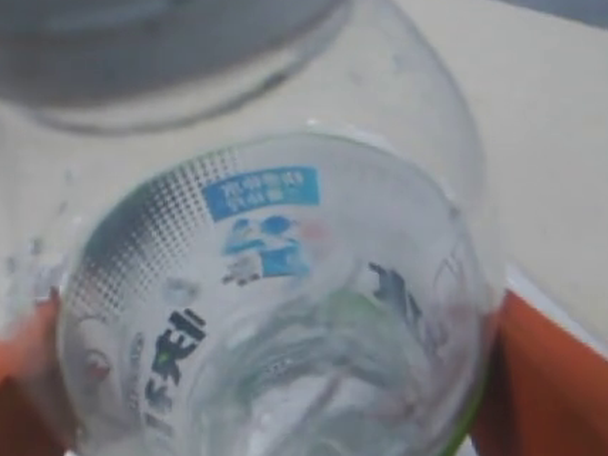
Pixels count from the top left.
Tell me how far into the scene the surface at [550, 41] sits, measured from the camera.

It's 34.0 cm away.

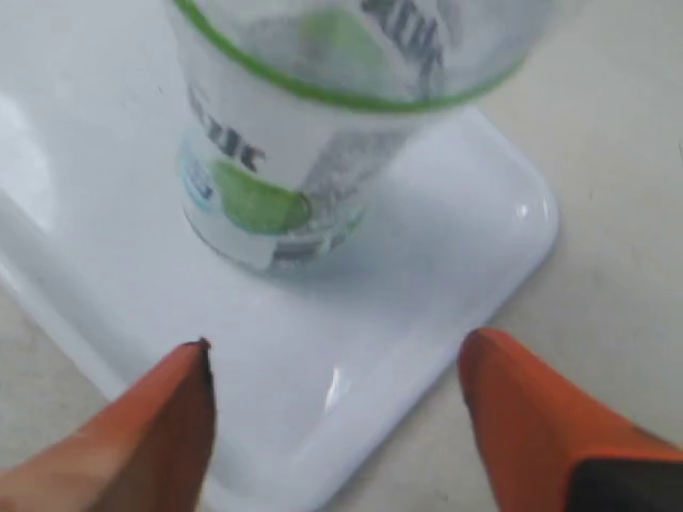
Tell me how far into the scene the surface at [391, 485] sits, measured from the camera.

It's 18.4 cm away.

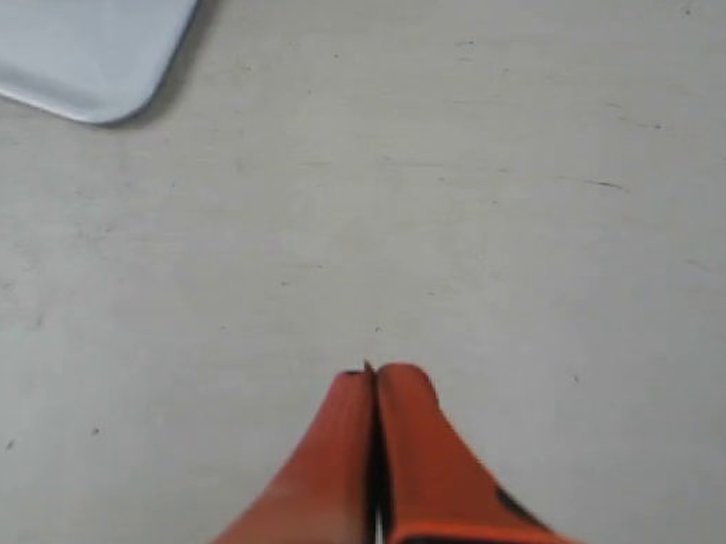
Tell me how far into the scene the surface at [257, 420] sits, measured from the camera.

It's 31.7 cm away.

